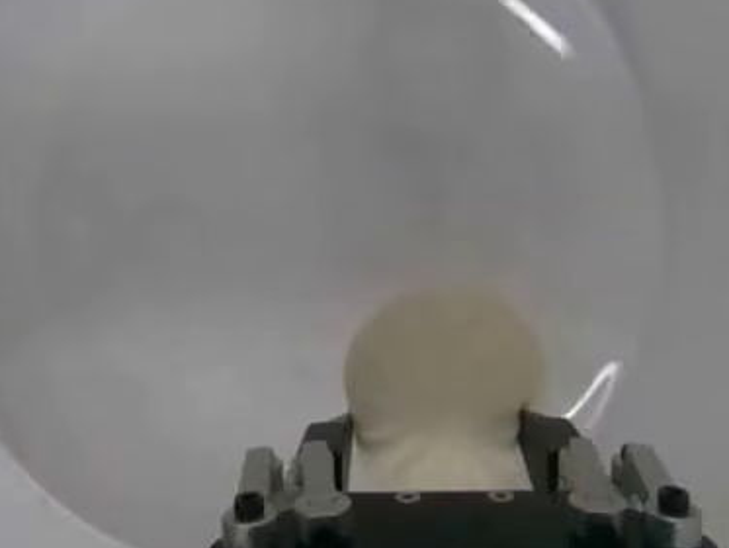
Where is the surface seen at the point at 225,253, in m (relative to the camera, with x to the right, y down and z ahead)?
(-0.060, -0.009, 0.289)

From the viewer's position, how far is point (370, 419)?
223 millimetres

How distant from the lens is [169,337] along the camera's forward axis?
28.7cm

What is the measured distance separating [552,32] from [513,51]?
20 mm

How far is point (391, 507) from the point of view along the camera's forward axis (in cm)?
15.7

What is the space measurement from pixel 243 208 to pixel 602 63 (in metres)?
0.182

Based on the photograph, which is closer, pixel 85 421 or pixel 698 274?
pixel 85 421

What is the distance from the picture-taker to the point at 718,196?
33.5cm

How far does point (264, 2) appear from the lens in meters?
0.282

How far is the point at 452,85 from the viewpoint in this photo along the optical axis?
0.300m

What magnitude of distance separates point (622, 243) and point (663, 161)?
5.2 cm

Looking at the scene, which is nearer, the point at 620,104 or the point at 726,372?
the point at 620,104

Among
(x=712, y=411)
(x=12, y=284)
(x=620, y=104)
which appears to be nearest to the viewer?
(x=12, y=284)

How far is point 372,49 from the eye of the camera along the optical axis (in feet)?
0.959

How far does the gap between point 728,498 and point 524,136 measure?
0.774ft

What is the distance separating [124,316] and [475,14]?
0.679 feet

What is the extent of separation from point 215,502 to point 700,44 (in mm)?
334

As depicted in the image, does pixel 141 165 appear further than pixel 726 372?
No

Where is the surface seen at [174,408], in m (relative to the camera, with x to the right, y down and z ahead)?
(-0.083, 0.059, 0.289)

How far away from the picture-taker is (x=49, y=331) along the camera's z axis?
0.278 meters

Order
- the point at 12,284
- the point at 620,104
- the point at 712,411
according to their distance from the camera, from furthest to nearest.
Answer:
1. the point at 712,411
2. the point at 620,104
3. the point at 12,284

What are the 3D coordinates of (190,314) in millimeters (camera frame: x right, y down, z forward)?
(-76, 18, 288)

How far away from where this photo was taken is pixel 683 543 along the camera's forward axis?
0.470 feet
